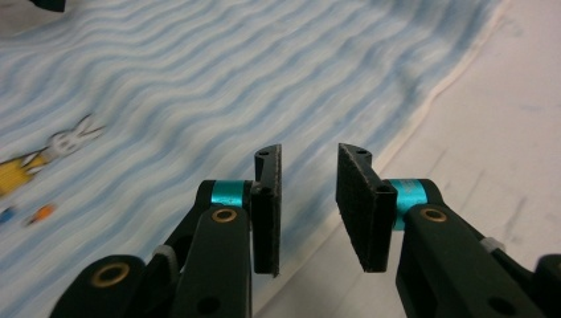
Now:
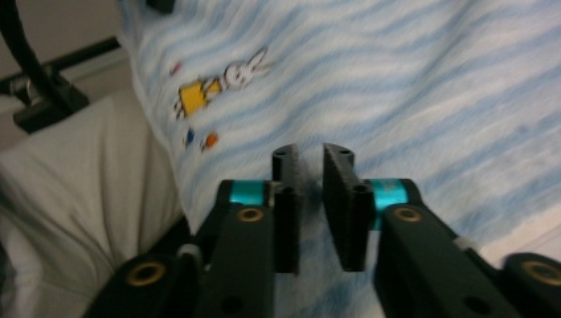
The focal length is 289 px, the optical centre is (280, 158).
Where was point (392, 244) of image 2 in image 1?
on the gripper
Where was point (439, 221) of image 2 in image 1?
on the gripper
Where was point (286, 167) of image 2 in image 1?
on the gripper
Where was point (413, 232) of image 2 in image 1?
on the gripper
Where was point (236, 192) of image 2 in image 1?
on the gripper
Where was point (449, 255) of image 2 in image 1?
on the gripper
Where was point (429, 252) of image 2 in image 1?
on the gripper
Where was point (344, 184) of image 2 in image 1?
on the gripper
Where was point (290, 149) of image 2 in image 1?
on the gripper
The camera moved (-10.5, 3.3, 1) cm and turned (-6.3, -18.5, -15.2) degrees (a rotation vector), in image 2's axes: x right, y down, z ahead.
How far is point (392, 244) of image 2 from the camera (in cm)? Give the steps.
In image 1: it moves with the camera, so can't triangulate
Estimated depth ≈ 6.3 cm
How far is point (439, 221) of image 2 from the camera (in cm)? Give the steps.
In image 1: it moves with the camera, so can't triangulate
Estimated depth ≈ 6.7 cm
